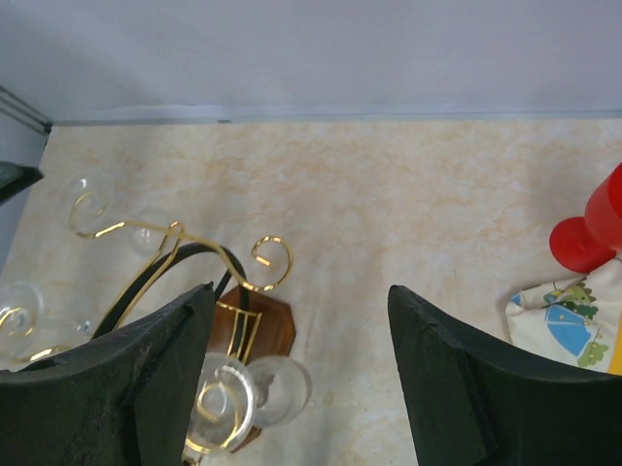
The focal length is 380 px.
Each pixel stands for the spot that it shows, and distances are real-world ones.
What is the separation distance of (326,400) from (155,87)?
1.950ft

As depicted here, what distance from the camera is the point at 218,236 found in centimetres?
62.7

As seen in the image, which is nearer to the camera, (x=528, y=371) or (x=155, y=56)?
(x=528, y=371)

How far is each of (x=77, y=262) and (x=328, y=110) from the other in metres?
0.528

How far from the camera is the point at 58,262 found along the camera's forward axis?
701 millimetres

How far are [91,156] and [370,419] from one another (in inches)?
27.60

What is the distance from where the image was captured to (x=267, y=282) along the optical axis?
0.582 m

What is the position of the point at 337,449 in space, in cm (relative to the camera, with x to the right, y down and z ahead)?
(3.5, 27.9, 49.2)

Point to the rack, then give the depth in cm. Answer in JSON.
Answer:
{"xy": [263, 325], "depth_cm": 54.8}

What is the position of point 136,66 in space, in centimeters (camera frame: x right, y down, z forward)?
(-28.9, -28.2, 62.5)

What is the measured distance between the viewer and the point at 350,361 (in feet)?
1.702

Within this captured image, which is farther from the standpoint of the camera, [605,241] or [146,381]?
[605,241]

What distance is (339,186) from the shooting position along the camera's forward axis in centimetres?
59.4

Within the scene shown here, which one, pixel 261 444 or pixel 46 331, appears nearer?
pixel 261 444

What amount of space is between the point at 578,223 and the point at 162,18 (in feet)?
2.025

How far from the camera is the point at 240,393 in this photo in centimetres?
27.6

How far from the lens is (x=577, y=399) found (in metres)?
0.047

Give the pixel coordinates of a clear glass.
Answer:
[277, 389]

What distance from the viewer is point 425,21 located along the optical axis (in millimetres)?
449
